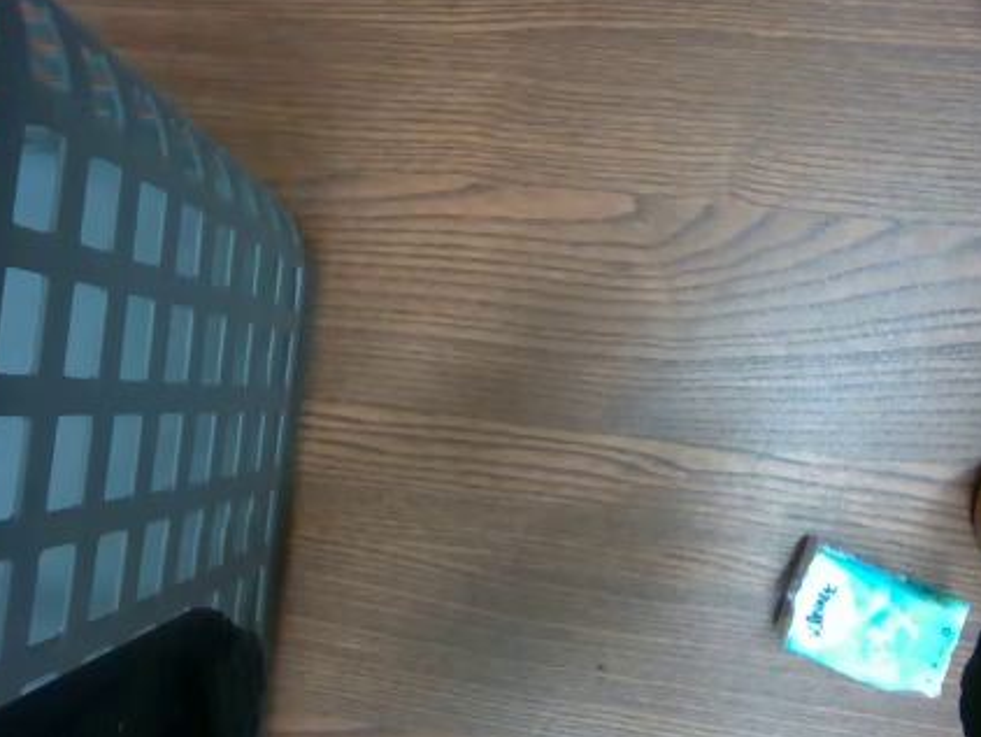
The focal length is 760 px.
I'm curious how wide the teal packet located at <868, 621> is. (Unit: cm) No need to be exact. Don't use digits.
Five centimetres
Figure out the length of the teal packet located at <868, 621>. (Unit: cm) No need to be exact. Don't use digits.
Eight centimetres
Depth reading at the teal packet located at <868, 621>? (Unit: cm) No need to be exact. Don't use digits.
Thirty-four centimetres
